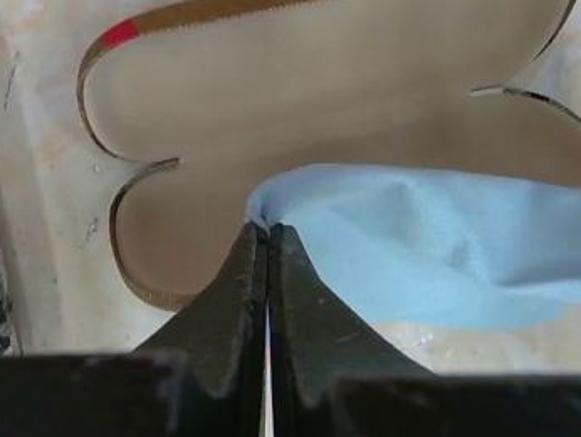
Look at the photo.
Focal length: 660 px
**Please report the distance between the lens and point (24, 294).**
21.8cm

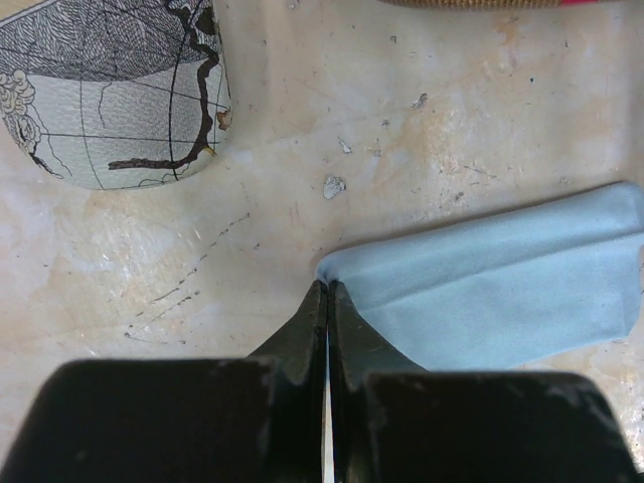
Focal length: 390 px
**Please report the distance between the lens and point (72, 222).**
14.0cm

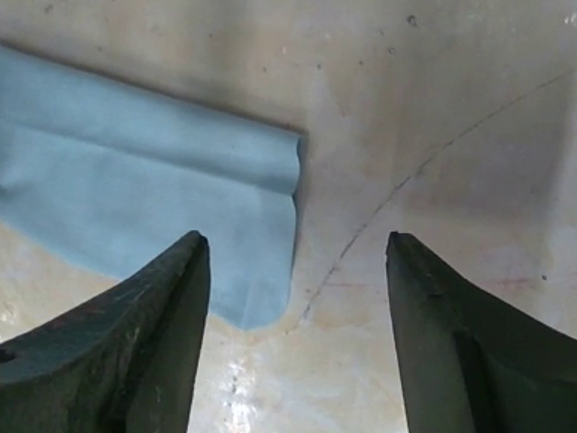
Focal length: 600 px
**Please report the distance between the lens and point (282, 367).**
19.5cm

